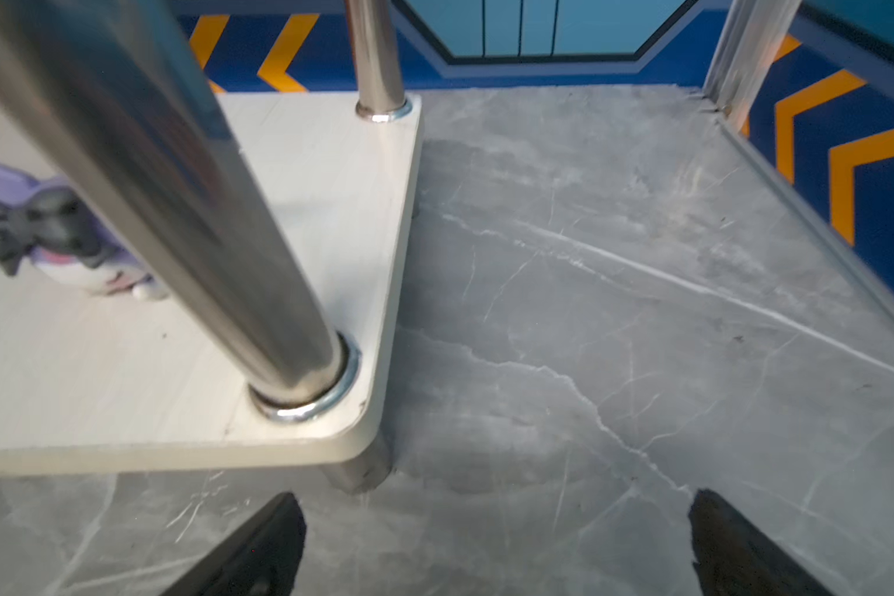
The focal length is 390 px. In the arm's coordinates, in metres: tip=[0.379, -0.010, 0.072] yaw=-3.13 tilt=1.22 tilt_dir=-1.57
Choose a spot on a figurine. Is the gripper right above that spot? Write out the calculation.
Figurine: pixel (31, 219)
Spot straight below the gripper: (496, 570)
Offset right in the picture ≈ -0.118 m
Offset up in the picture ≈ 0.050 m
Picture right, in the arm's axes = (cos(yaw), sin(yaw)) = (cos(-3.13), sin(-3.13)) = (-1.000, -0.012)
Picture up, in the arm's axes = (-sin(yaw), cos(yaw)) = (0.012, -1.000)
Move = offset right * picture right + offset up * picture up = -0.118 * (-1.000, -0.012) + 0.050 * (0.012, -1.000) = (0.119, -0.049) m
Goal = tip + move = (0.379, -0.010) + (0.119, -0.049) = (0.498, -0.059) m
Length of the move = sqrt(0.119^2 + (-0.049)^2) = 0.129 m
Lined up (within 0.02 m)? 0.129 >= 0.02, so no
